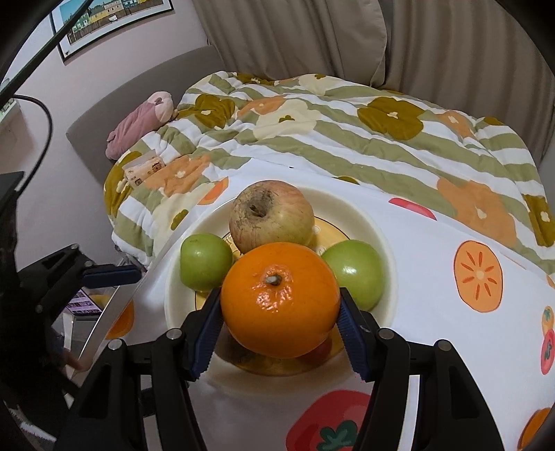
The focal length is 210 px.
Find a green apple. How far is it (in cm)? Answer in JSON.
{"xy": [205, 261], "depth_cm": 16.2}
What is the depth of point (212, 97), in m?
0.85
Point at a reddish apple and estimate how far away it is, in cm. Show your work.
Position in the image: (271, 216)
Opposite edges: (228, 220), (312, 210)
Span in pixels = sqrt((312 - 228)**2 + (220 - 210)**2) = 85 px
True span ~ 6.7 cm
Distance from the camera = focal length * true span / span in pixels = 210 * 6.7 / 85 = 16.6 cm
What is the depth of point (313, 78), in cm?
86.9
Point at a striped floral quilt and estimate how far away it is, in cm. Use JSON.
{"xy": [347, 121], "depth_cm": 63.3}
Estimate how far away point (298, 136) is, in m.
0.62
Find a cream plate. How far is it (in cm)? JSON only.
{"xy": [345, 218], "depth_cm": 19.0}
